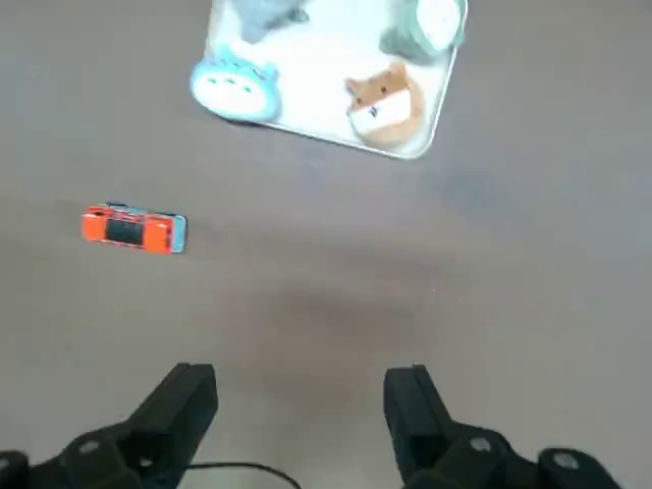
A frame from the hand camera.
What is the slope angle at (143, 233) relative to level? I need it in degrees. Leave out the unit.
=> 1
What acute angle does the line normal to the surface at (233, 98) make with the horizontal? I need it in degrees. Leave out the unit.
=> 66
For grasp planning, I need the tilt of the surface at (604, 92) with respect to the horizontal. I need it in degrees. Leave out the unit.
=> 0
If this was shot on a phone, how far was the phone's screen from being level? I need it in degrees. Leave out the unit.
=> 10
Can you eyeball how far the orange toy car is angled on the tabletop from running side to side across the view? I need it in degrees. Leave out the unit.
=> 11
